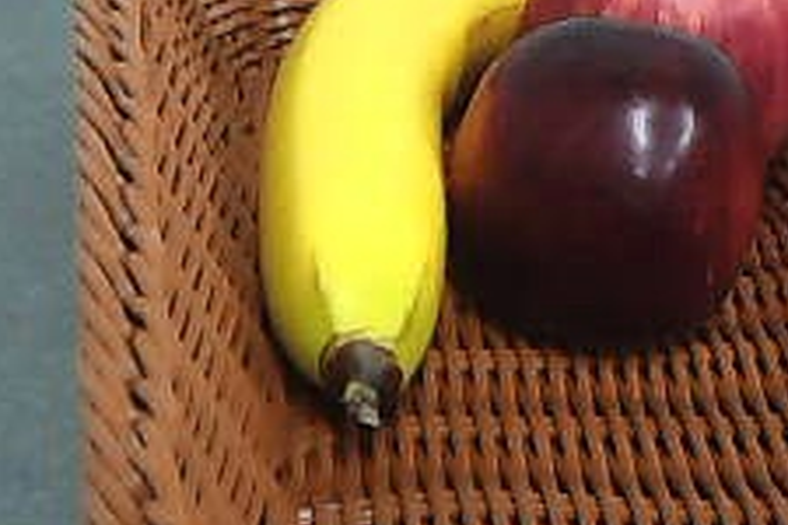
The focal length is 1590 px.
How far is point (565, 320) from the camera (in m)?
0.32
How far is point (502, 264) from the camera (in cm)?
31.8
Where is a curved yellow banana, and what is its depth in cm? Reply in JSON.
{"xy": [422, 15], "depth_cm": 36.4}
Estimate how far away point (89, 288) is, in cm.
24.9
